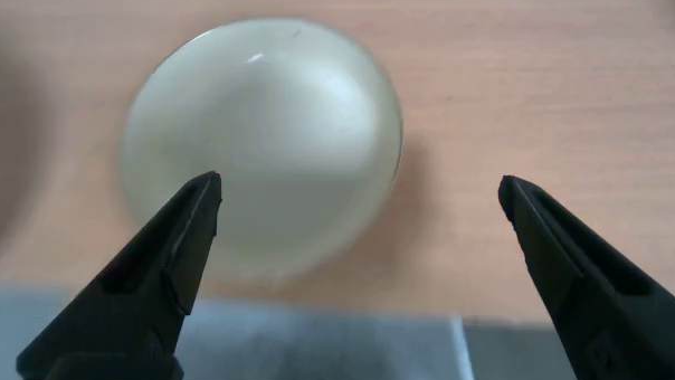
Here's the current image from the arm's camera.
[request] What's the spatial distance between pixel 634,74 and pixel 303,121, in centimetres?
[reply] Approximately 20 cm.
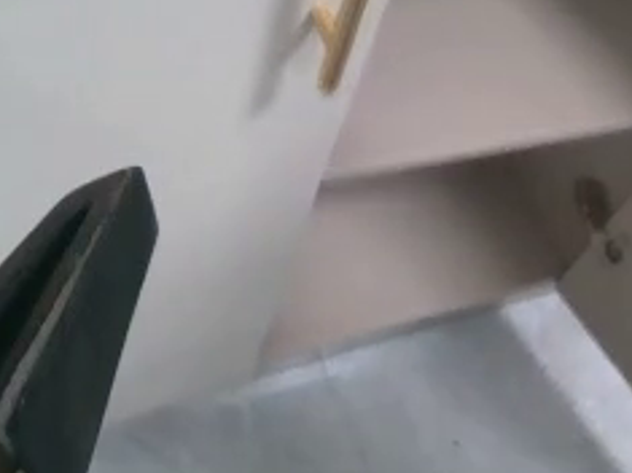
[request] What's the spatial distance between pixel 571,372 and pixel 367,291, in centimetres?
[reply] Approximately 32 cm.
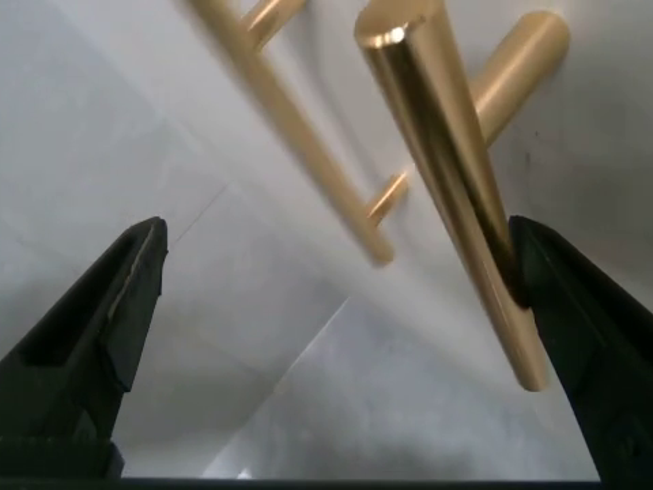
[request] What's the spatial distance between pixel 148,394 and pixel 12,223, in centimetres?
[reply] Approximately 34 cm.
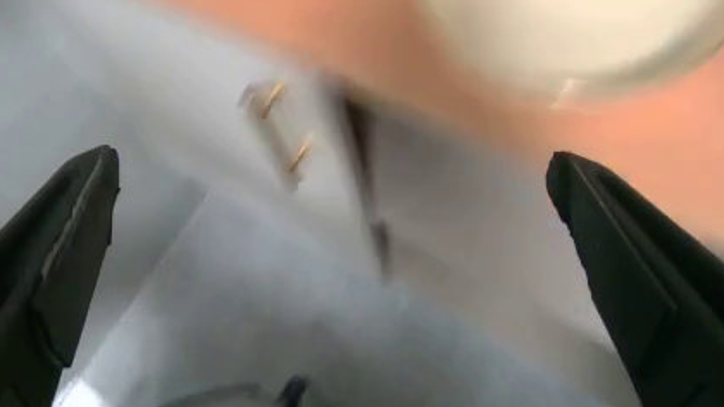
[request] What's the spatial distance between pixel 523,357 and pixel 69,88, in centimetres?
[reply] Approximately 79 cm.
